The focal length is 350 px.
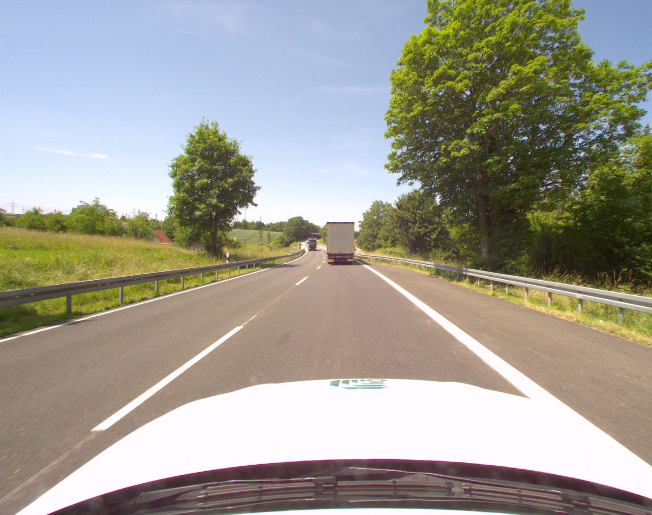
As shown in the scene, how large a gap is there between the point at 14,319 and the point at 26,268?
18.0 ft

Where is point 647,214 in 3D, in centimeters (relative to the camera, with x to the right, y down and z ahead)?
(1595, -209, 1606)

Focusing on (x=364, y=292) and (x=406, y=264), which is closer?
(x=364, y=292)

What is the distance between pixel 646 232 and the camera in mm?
15102

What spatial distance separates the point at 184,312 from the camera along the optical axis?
8.49m

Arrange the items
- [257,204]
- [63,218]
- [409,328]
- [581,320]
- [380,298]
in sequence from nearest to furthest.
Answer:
[409,328], [581,320], [380,298], [257,204], [63,218]

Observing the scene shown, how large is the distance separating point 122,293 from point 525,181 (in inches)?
642

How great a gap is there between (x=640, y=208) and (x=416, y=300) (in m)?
14.8

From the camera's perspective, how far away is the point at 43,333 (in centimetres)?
672

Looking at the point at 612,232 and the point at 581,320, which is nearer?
the point at 581,320

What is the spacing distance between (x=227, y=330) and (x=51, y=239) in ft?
86.5

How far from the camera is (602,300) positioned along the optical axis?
7605 mm

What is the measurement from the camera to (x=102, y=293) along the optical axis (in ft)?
41.0

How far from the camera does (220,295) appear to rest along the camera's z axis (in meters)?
11.4

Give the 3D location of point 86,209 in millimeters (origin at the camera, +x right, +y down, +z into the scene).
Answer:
(-35180, -7103, 54615)

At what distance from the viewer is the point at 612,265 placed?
17.3 meters

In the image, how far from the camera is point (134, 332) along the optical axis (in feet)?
21.7

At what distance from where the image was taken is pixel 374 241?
2932 inches

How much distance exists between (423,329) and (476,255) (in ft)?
43.3

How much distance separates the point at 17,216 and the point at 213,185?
60.3 meters

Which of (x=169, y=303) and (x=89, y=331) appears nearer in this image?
(x=89, y=331)

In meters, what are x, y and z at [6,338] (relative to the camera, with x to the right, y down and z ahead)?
(-5.42, 1.36, 6.49)

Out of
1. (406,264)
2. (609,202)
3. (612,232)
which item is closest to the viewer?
(612,232)
